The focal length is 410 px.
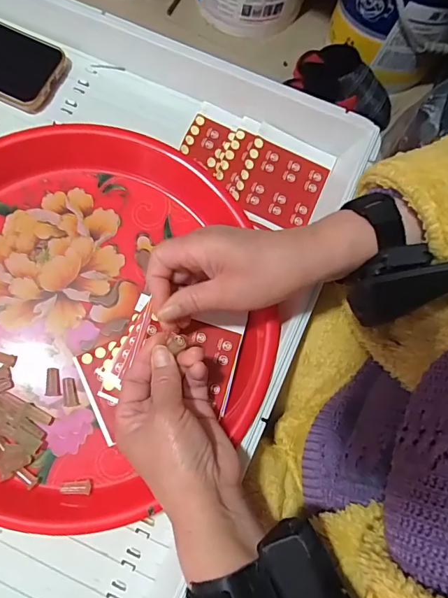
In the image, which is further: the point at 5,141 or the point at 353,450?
the point at 5,141

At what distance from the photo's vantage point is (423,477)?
0.713 feet

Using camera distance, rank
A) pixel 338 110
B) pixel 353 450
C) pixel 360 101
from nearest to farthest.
1. pixel 353 450
2. pixel 338 110
3. pixel 360 101

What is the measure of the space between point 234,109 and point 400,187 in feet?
0.681

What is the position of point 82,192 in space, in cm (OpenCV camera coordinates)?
(-13.9, -9.9, 38.1)

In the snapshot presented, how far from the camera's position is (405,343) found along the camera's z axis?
12.83 inches

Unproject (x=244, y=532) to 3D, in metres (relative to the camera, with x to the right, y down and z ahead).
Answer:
(0.009, 0.149, 0.261)

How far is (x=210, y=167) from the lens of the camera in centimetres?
41.2

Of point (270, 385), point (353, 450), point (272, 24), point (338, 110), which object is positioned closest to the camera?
point (353, 450)

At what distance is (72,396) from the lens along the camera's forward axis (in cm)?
33.4

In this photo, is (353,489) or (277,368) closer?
(353,489)

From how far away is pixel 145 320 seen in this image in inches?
13.73

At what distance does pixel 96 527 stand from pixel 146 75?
0.422m

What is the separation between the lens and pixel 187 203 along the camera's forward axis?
38.4cm

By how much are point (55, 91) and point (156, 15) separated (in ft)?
2.738

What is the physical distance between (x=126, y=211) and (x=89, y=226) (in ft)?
0.121

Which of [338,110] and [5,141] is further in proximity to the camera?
[338,110]

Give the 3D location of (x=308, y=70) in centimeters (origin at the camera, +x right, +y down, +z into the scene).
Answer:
(17.0, -50.8, 100.0)

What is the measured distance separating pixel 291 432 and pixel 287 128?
29.3 centimetres

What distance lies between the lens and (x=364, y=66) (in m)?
0.971

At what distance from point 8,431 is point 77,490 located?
76mm

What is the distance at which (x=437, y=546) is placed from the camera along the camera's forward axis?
19.7 cm

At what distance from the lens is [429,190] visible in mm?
285
